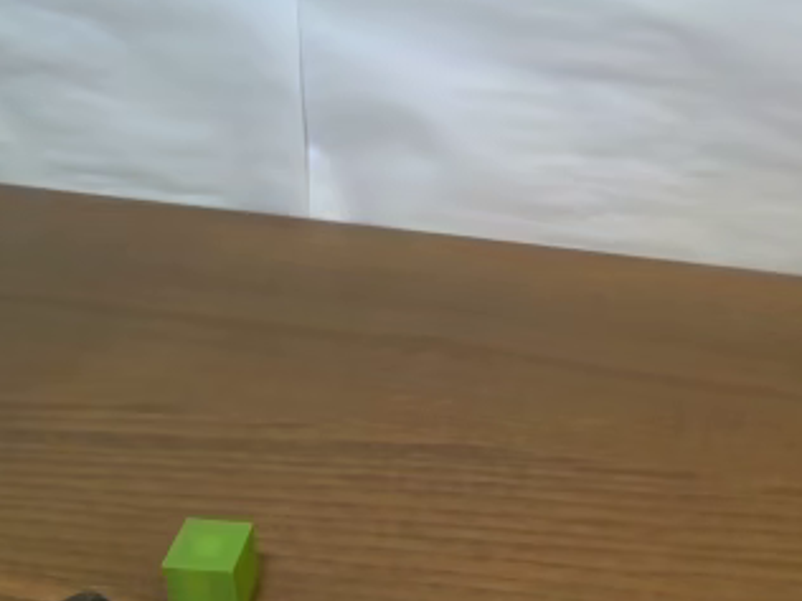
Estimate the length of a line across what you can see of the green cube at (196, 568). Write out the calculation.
True size ≈ 3.3 cm
Endpoints: (163, 568), (257, 568)
Apparent size = 257 - 163 = 94 px
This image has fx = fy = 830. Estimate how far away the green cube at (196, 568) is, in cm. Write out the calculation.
Depth = focal length × true size / apparent size = 830 × 3.3 / 94 = 29.1 cm
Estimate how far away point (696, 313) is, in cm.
55.9
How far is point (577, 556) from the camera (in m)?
0.358
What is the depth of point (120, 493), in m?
0.370
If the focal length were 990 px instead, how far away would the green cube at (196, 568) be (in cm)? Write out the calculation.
Depth = focal length × true size / apparent size = 990 × 3.3 / 94 = 34.8 cm
